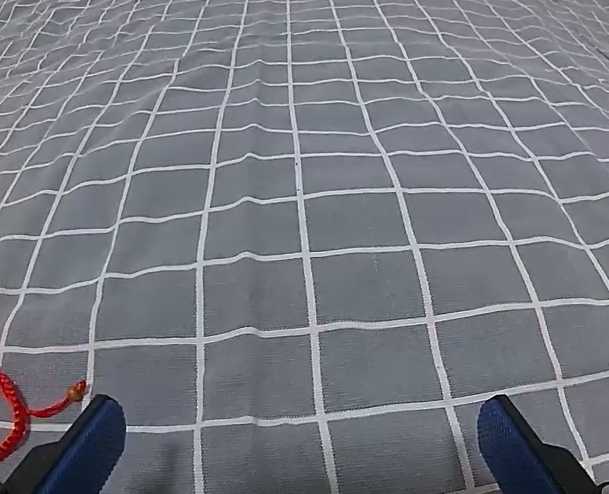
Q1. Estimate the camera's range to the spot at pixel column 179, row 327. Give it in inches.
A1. The camera is 6.8 in from the spot at pixel column 179, row 327.

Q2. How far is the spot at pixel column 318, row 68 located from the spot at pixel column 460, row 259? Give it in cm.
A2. They're about 21.5 cm apart.

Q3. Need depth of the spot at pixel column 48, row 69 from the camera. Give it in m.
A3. About 0.393 m from the camera.

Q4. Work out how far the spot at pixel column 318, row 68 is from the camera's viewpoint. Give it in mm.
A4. It's roughly 333 mm from the lens.

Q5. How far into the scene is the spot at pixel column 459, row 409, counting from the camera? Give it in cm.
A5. About 14.8 cm from the camera.

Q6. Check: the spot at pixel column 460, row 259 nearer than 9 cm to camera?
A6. Nope.

